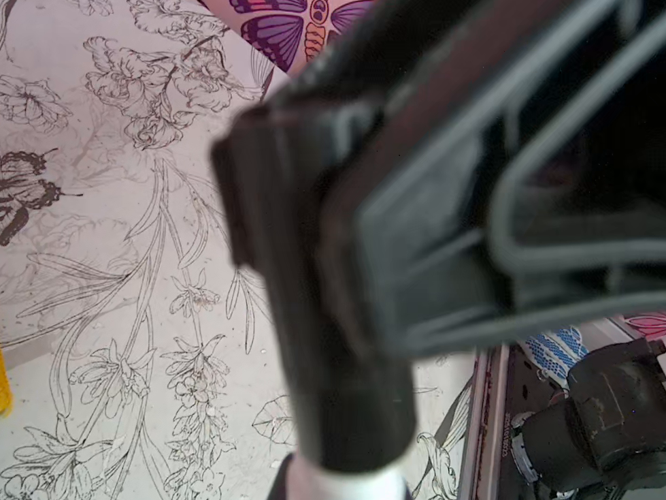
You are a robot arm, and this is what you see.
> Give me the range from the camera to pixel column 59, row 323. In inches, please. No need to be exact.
The distance between the lens and pixel column 59, row 323 is 12 inches.
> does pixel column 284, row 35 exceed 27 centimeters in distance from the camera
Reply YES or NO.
YES
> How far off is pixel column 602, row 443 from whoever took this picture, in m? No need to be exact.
In this image, the depth of pixel column 602, row 443 is roughly 0.34 meters.
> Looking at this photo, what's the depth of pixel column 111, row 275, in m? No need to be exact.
Looking through the camera, pixel column 111, row 275 is about 0.33 meters away.
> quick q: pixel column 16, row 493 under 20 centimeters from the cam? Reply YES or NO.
NO
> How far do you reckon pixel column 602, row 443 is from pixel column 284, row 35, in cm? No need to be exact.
Pixel column 602, row 443 and pixel column 284, row 35 are 56 centimeters apart.
